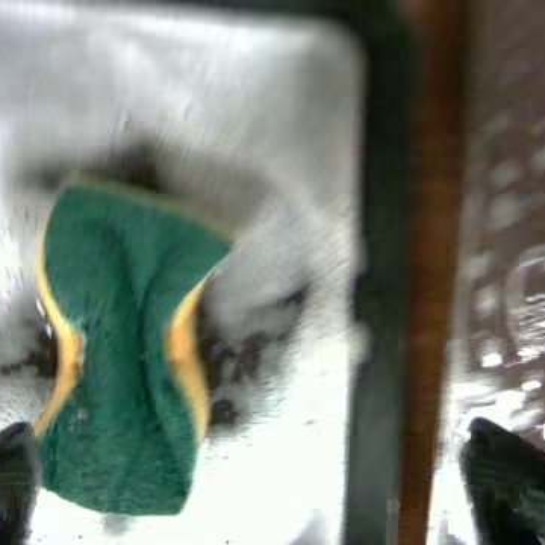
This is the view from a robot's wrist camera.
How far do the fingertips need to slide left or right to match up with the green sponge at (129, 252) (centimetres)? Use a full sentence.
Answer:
Measured left/right from the fingertips, the green sponge at (129, 252) sits 4.3 centimetres left.
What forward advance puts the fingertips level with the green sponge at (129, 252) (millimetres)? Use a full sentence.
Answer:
Moving straight along its axis, the tool tip reaches the level of the green sponge at (129, 252) after 86 millimetres.
